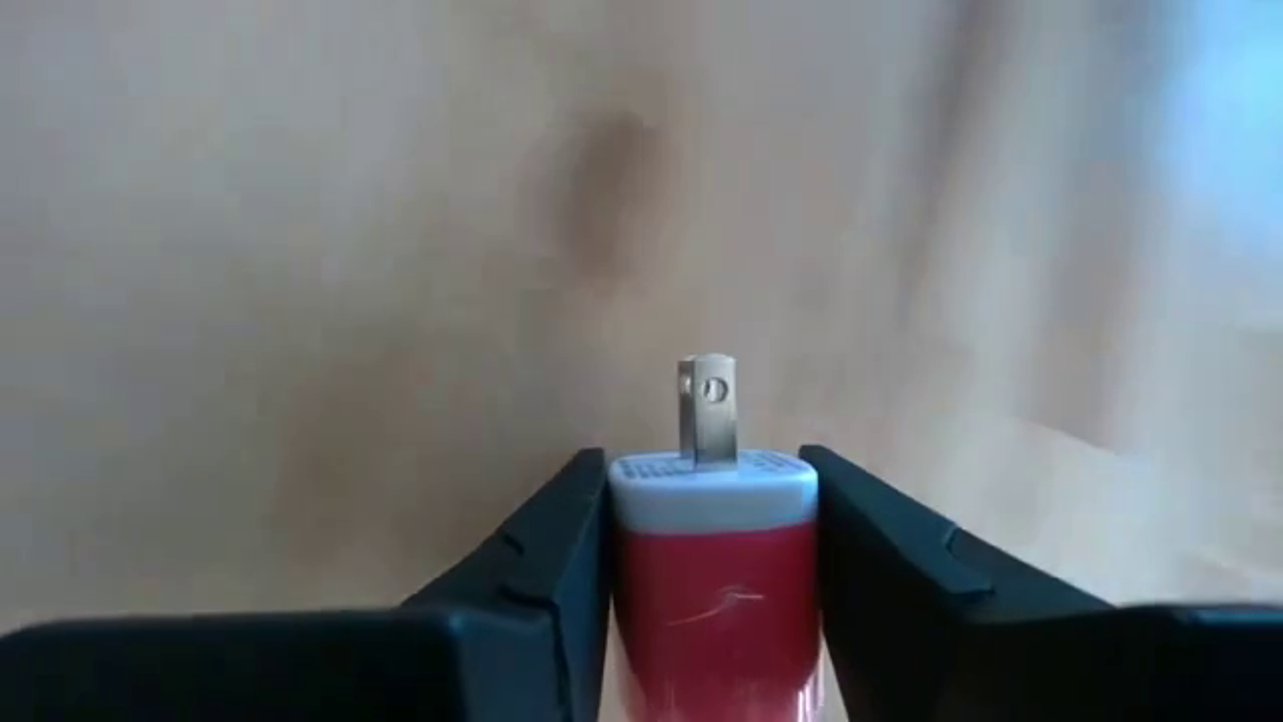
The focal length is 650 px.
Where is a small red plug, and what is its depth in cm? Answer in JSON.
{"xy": [716, 584], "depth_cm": 8.3}
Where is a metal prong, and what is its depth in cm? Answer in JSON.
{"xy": [706, 410], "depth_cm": 9.2}
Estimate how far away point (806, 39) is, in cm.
14.2
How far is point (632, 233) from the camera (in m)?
0.123
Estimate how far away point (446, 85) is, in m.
0.111
